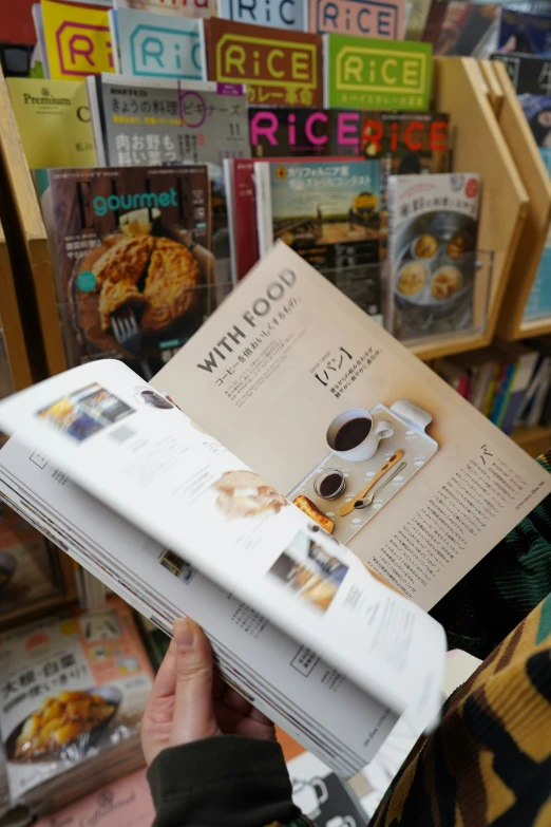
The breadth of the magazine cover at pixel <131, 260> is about 20.5 cm.
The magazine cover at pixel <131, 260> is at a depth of 93.7 cm.
